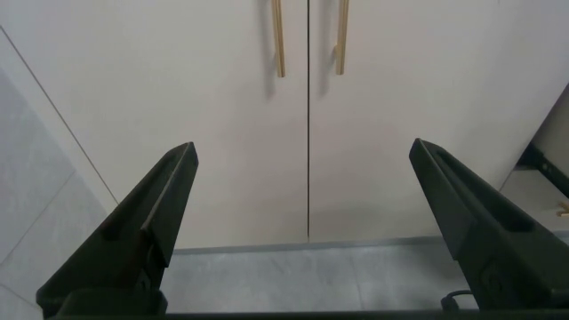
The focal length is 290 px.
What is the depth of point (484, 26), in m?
0.425
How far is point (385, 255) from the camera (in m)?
0.761
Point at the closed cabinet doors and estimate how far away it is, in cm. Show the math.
Location: (401, 133)
Edge pixels: (310, 120), (543, 120)
Size in pixels = 543 − 310 = 233 px
Actual size ≈ 44.1 cm
Distance = focal length × actual size / size in pixels = 290 × 44.1 / 233 = 54.9 cm
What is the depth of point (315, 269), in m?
0.751
